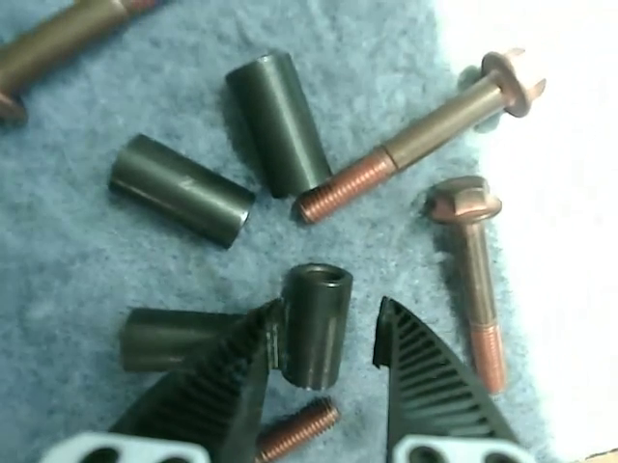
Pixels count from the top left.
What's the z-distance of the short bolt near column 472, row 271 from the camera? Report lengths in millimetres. Roughly 131 mm.
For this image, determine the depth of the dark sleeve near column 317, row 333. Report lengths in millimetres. It's roughly 124 mm from the lens.
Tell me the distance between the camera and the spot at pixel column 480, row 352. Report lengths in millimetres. I'd estimate 142 mm.
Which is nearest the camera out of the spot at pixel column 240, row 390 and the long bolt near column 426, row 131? Going with the spot at pixel column 240, row 390.
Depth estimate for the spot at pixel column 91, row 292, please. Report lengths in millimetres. It's about 127 mm away.
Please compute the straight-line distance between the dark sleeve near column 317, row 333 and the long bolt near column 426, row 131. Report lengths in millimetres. The distance is about 64 mm.
